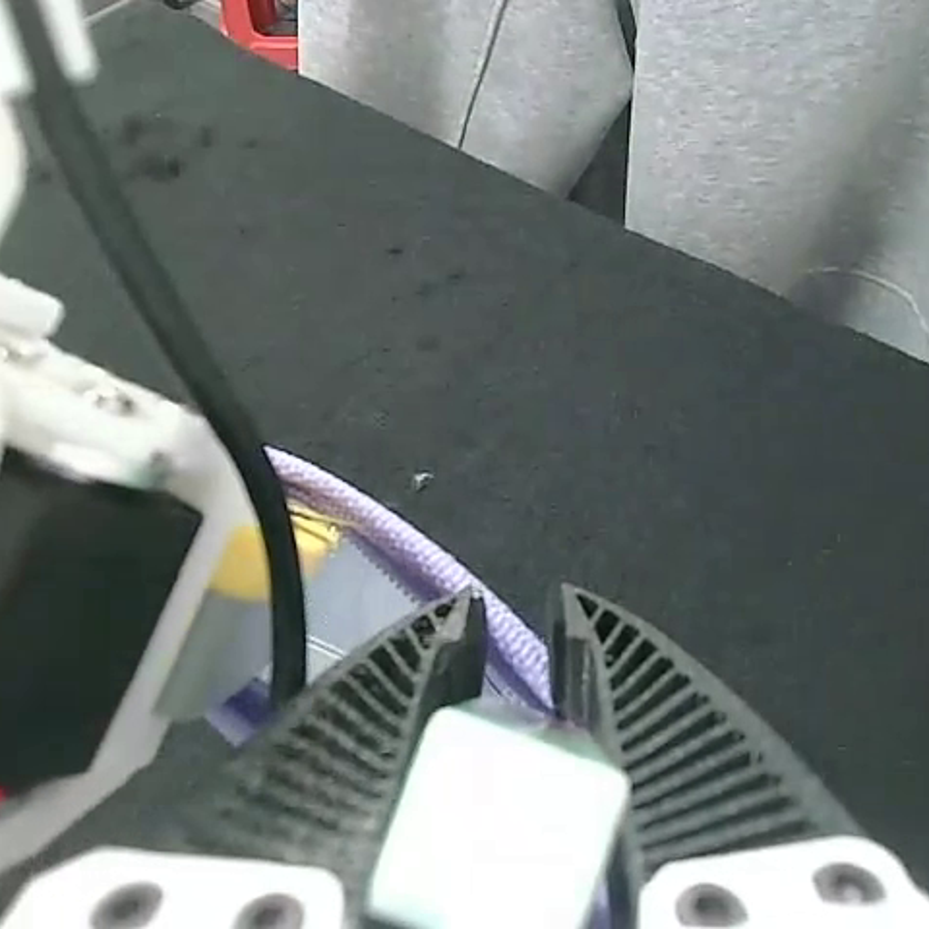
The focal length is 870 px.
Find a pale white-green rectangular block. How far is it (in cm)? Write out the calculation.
Location: (490, 813)
Edge pixels: (402, 796), (605, 870)
Size in the image = √((605 − 402)² + (870 − 796)²) = 216 px
Real size ≈ 2.0 cm
Depth = focal length × real size ÷ size in the image = 870 × 2.0 ÷ 216 = 8.1 cm
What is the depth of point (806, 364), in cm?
39.3
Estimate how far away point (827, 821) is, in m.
0.084
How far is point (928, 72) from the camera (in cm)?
49.2
